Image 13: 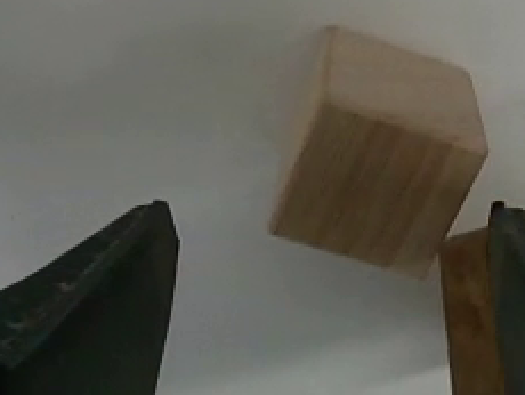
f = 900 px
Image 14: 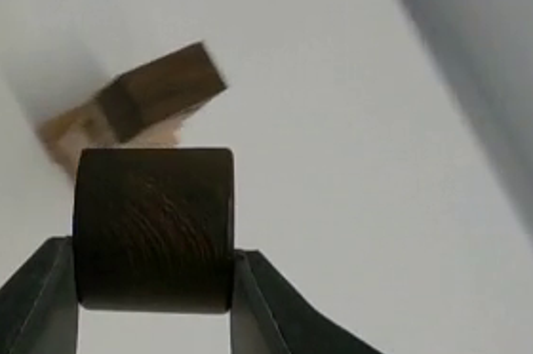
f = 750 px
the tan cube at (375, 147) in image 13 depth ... 147 mm
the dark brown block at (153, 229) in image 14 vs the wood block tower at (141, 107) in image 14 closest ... The dark brown block
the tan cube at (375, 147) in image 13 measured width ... 31 mm
